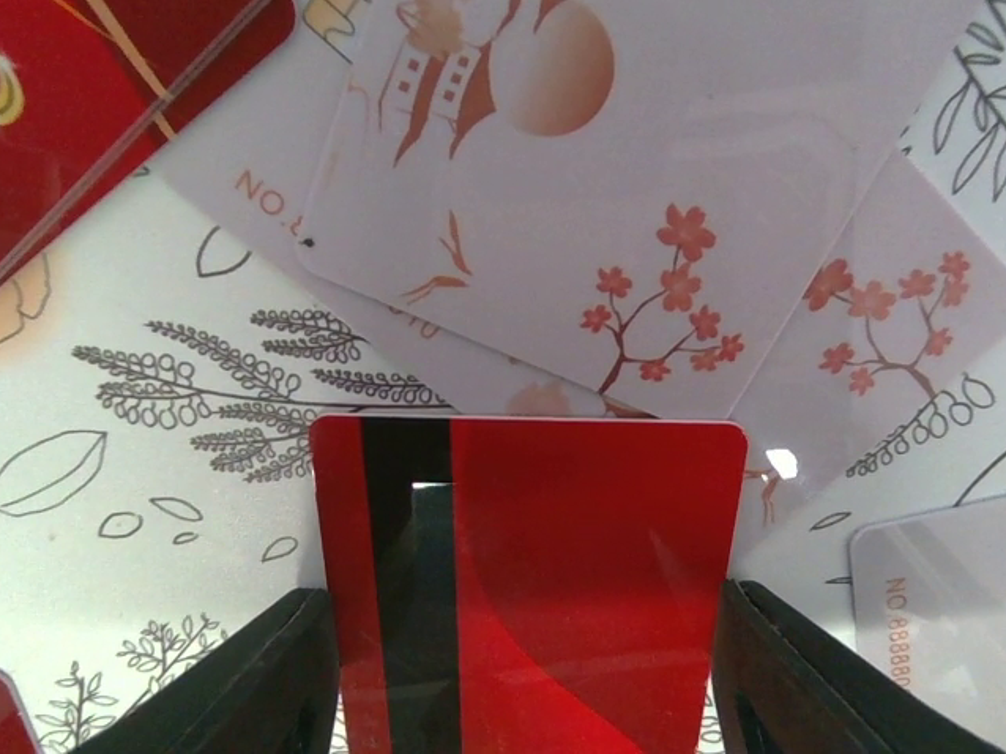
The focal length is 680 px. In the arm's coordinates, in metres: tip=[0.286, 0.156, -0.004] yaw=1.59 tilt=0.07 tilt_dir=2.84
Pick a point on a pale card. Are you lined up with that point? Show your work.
Pale card: at (606, 155)
Where the gripper would land: (532, 622)
Gap right in the picture: about 0.008 m
Gap up in the picture: about 0.062 m
Picture right, in the arm's axes = (cos(yaw), sin(yaw)) = (cos(1.59), sin(1.59)) = (-0.019, 1.000)
Picture up, in the arm's axes = (-sin(yaw), cos(yaw)) = (-1.000, -0.019)
Move = gap right * picture right + gap up * picture up = 0.008 * (-0.019, 1.000) + 0.062 * (-1.000, -0.019) = (-0.062, 0.007) m
Target = tip + move = (0.286, 0.156) + (-0.062, 0.007) = (0.224, 0.163) m
Distance to move = sqrt((-0.062)^2 + 0.007^2) = 0.062 m
Lined up (within 0.02 m)? 0.062 >= 0.02, so no
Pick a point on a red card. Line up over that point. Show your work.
Red card: at (16, 98)
Where the gripper would land: (532, 622)
Gap right in the picture: about -0.052 m
Gap up in the picture: about 0.070 m
Picture right, in the arm's axes = (cos(yaw), sin(yaw)) = (cos(1.59), sin(1.59)) = (-0.019, 1.000)
Picture up, in the arm's axes = (-sin(yaw), cos(yaw)) = (-1.000, -0.019)
Move = gap right * picture right + gap up * picture up = -0.052 * (-0.019, 1.000) + 0.070 * (-1.000, -0.019) = (-0.069, -0.053) m
Target = tip + move = (0.286, 0.156) + (-0.069, -0.053) = (0.217, 0.103) m
Distance to move = sqrt((-0.069)^2 + (-0.053)^2) = 0.087 m
Lined up already (within 0.02 m)? 0.087 >= 0.02, so no
